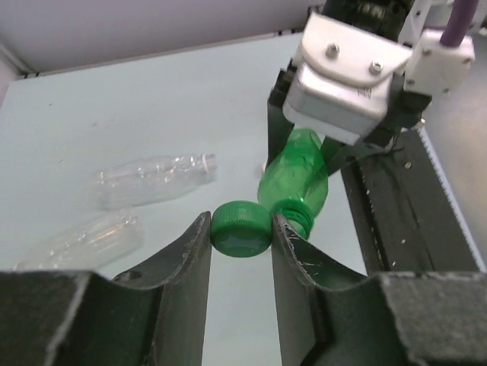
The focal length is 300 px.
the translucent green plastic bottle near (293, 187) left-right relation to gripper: right
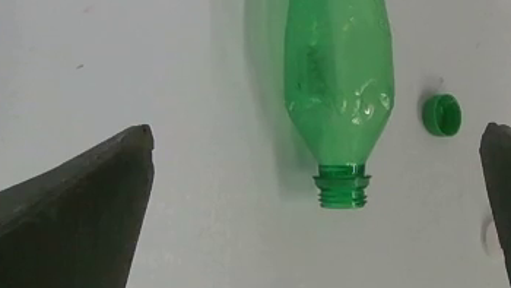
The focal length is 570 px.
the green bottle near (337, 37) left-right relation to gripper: right
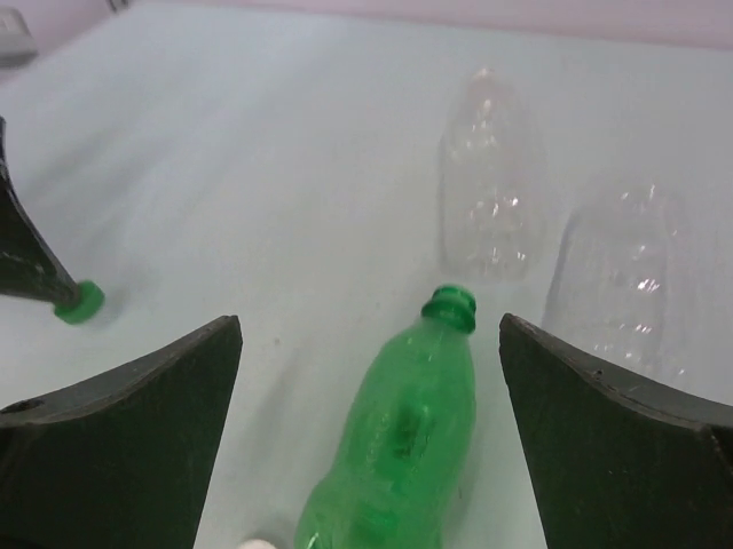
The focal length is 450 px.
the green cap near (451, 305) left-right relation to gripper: right
